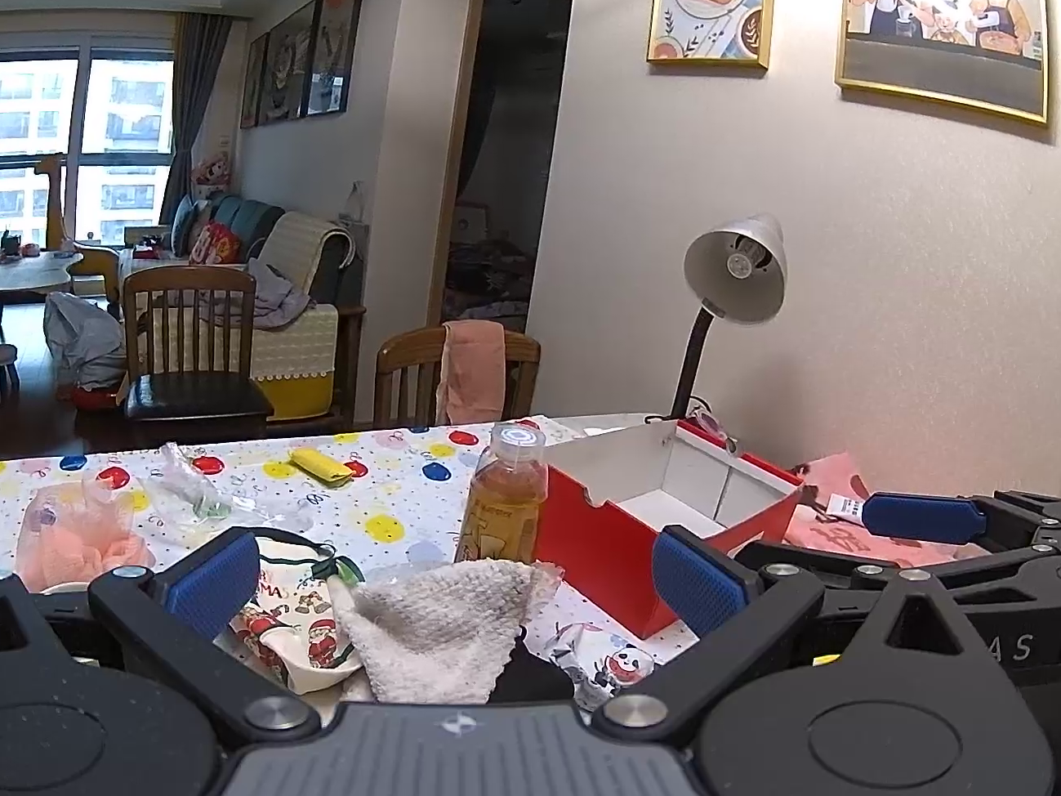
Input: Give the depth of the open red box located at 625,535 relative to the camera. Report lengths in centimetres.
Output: 52.7 cm
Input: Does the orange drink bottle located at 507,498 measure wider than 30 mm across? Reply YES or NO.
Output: YES
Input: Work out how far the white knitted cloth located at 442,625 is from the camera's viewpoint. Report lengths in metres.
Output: 0.432 m
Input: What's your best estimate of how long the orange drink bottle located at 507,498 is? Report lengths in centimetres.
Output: 11.1 cm
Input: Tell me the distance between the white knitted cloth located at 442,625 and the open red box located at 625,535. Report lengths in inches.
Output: 7.6 in
